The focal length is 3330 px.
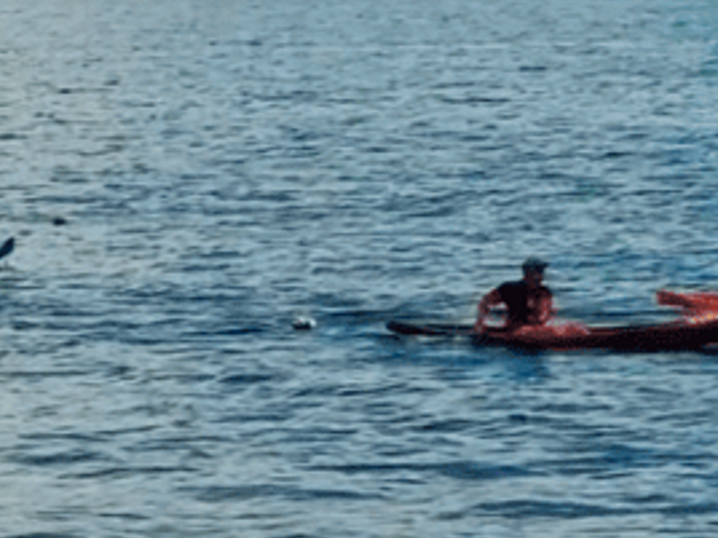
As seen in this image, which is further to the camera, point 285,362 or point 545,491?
point 285,362

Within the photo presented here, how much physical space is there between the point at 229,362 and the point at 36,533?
1804 centimetres

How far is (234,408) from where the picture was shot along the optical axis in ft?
199

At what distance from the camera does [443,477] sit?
53.2 m

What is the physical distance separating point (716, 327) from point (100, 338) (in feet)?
46.0

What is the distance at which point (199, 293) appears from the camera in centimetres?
7968

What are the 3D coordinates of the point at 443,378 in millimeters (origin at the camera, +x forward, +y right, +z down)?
(64232, 1627, 2116)

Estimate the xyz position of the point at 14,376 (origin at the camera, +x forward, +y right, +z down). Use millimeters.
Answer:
(65704, -6767, 2105)

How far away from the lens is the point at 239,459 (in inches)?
2173

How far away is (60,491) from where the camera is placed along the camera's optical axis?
5253 centimetres

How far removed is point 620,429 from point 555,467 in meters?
4.00

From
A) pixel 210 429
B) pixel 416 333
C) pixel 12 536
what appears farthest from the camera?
pixel 416 333

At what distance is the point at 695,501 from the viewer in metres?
50.7

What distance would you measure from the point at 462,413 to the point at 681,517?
10755 millimetres

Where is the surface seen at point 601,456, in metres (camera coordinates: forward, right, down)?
(54.80, 3.99, 3.08)

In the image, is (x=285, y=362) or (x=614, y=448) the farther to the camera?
(x=285, y=362)

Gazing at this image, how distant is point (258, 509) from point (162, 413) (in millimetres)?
9788

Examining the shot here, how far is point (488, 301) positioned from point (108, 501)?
1764cm

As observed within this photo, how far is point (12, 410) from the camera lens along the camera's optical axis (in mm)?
60891

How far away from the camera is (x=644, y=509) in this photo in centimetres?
5002

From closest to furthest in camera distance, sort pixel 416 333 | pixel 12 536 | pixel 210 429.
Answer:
pixel 12 536
pixel 210 429
pixel 416 333

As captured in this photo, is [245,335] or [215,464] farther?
[245,335]

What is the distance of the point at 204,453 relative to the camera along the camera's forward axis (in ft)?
183
